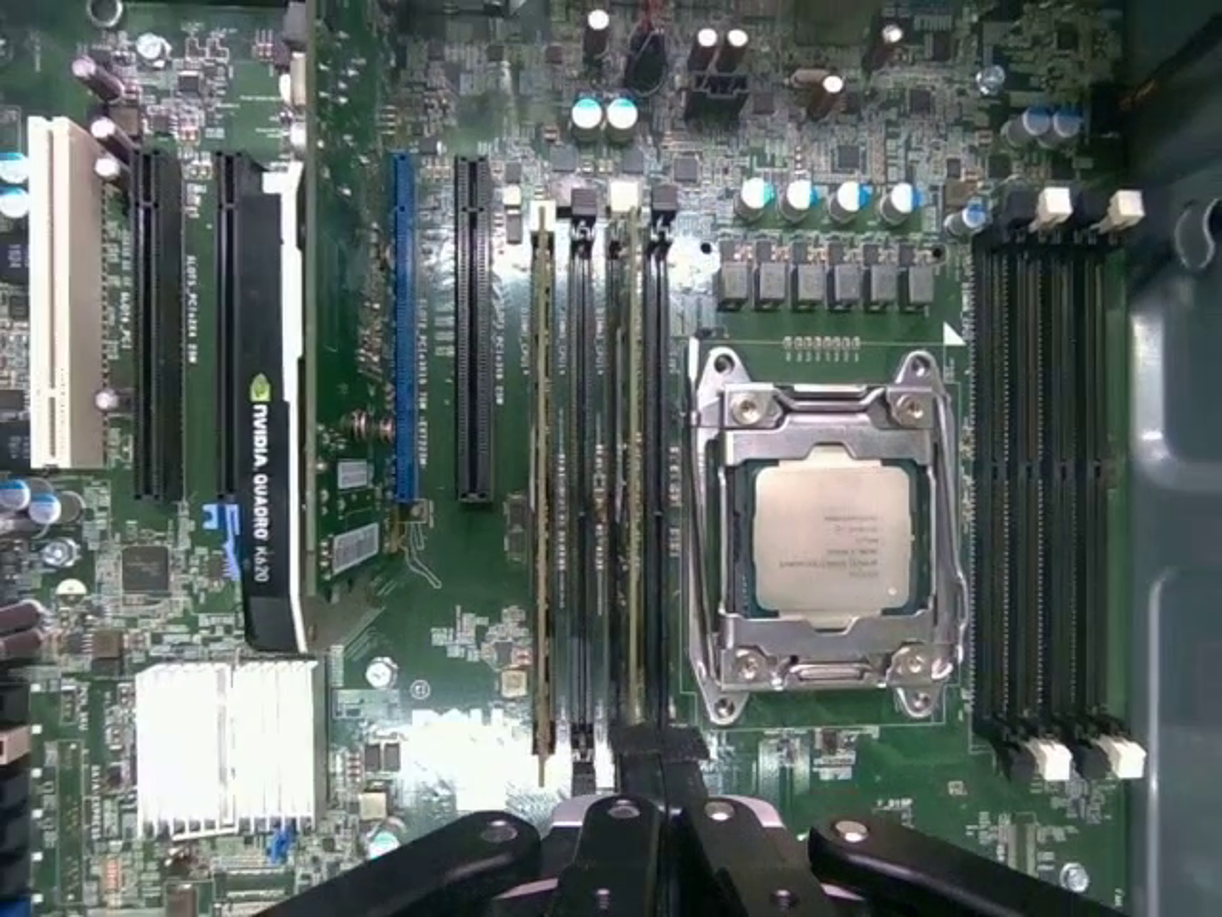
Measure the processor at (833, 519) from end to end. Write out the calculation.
Physical size ≈ 4.5 cm
Edges: (833, 449), (833, 616)
Apparent size = 616 - 449 = 167 px
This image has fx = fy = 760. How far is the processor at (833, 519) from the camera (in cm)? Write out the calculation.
Depth = focal length * physical size / apparent size = 760 * 4.5 / 167 = 20.5 cm
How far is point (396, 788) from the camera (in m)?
0.203
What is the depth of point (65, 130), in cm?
18.3
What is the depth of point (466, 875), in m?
0.095
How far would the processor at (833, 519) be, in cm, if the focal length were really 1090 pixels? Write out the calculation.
Depth = focal length * physical size / apparent size = 1090 * 4.5 / 167 = 29.4 cm
